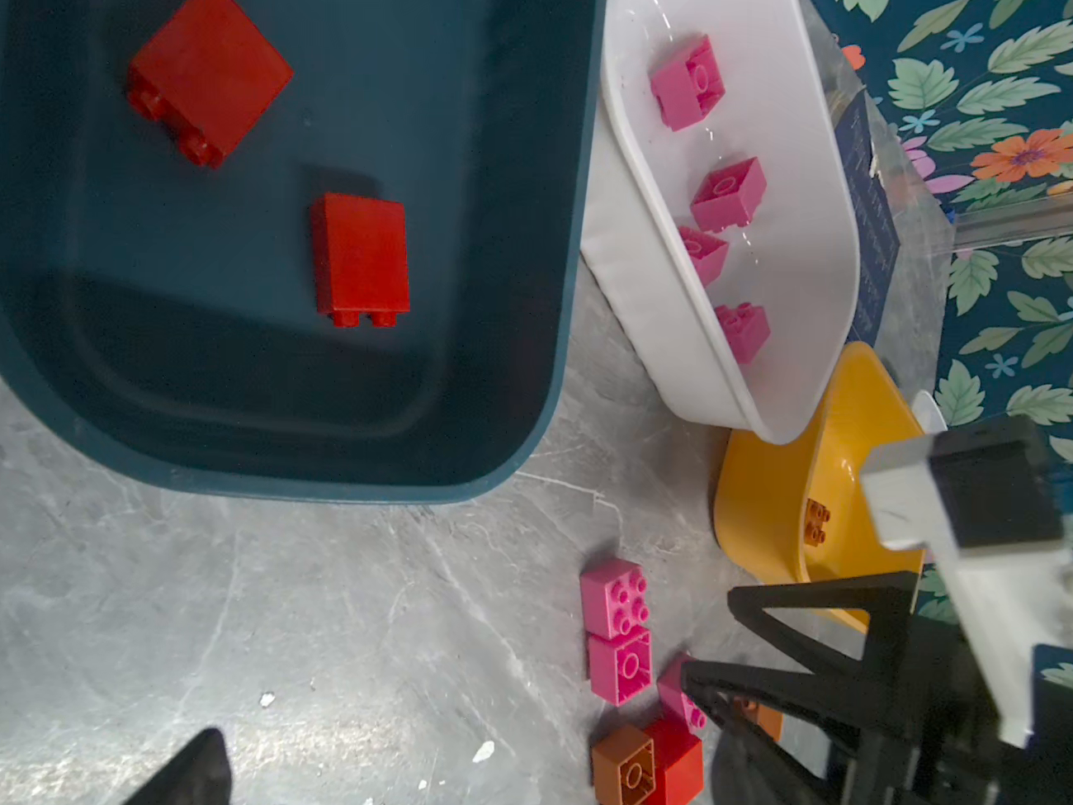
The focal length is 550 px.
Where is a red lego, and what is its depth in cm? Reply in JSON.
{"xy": [209, 74], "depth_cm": 16.9}
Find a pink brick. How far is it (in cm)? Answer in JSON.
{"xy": [732, 191], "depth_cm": 32.9}
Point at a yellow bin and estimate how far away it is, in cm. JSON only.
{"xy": [770, 476], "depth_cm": 34.9}
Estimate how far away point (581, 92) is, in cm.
19.6
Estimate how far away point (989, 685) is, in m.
0.176
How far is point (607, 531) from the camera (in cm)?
32.0
